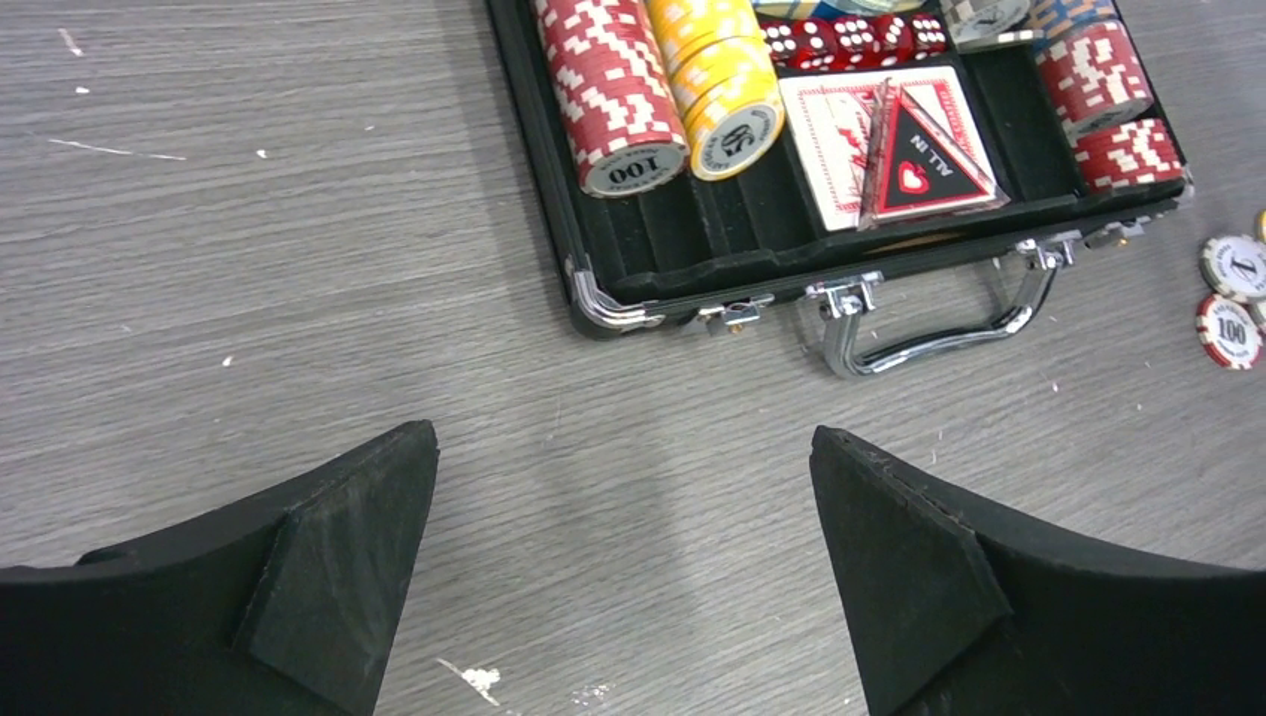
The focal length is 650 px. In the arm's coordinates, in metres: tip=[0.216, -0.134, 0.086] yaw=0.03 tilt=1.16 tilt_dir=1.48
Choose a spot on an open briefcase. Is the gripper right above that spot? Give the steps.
Open briefcase: at (656, 284)
Spot straight below the gripper: (562, 471)
Gap right in the picture ≈ 0.022 m
Gap up in the picture ≈ 0.054 m
Picture right, in the arm's axes = (cos(yaw), sin(yaw)) = (cos(0.03), sin(0.03)) = (1.000, 0.030)
Picture up, in the arm's axes = (-sin(yaw), cos(yaw)) = (-0.030, 1.000)
Move = gap right × picture right + gap up × picture up = 0.022 × (1.000, 0.030) + 0.054 × (-0.030, 1.000) = (0.020, 0.055) m
Goal = tip + move = (0.216, -0.134) + (0.020, 0.055) = (0.236, -0.079) m
Distance to move = √(0.020² + 0.055²) = 0.059 m
Lined up (within 0.02 m)? 0.059 ≥ 0.02, so no
